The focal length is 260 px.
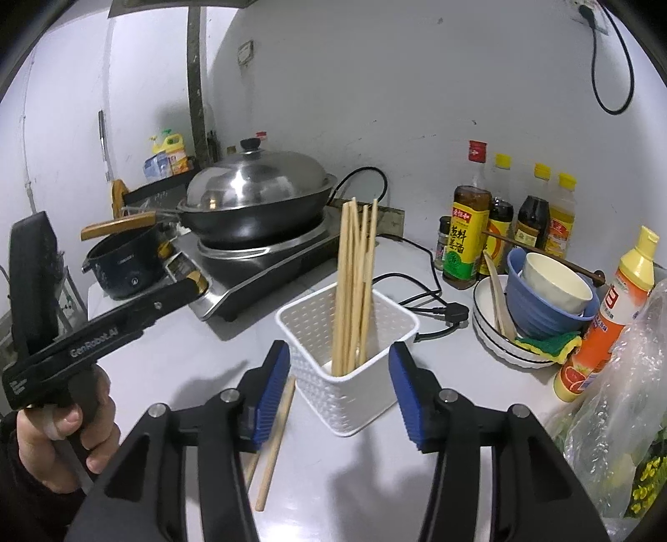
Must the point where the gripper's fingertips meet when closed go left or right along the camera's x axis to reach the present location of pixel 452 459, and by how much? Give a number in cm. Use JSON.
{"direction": "right", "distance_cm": 2.9}

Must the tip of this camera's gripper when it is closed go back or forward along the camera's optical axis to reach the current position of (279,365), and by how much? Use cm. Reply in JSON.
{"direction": "back", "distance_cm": 2.6}

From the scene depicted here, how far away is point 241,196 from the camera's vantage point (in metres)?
0.373

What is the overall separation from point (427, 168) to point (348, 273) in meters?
0.380

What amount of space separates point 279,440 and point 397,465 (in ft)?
0.420

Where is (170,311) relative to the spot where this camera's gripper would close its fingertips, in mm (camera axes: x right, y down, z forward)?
(-121, -13, 25)

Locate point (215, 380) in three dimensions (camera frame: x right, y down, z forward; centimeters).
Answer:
(-16.5, 13.7, 29.8)

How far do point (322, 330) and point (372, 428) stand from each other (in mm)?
124

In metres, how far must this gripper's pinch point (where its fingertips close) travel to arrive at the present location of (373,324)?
0.146

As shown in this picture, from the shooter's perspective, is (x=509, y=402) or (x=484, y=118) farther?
(x=484, y=118)

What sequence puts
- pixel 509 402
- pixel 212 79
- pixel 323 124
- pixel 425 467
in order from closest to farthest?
pixel 425 467 < pixel 509 402 < pixel 323 124 < pixel 212 79

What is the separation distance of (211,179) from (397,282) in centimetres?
38.9

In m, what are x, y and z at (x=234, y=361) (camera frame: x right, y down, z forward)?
(-0.146, 0.117, 0.329)

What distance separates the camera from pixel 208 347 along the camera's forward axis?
0.350 meters

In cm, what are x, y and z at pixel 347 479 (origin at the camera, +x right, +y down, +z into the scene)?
(1.0, 19.7, 19.4)

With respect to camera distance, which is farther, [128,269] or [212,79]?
[212,79]

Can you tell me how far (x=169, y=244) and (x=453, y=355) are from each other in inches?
22.77

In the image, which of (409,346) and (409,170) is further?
(409,170)

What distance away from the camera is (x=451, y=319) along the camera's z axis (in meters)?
0.343

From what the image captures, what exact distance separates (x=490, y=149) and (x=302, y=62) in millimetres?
554

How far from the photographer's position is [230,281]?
355mm

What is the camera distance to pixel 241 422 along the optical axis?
6.9 cm

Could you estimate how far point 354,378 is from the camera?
175 mm

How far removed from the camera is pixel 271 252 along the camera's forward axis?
0.412m

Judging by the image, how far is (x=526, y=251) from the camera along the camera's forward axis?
32.8cm

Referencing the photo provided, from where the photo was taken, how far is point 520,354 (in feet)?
0.822

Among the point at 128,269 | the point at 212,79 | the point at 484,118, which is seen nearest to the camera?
the point at 484,118
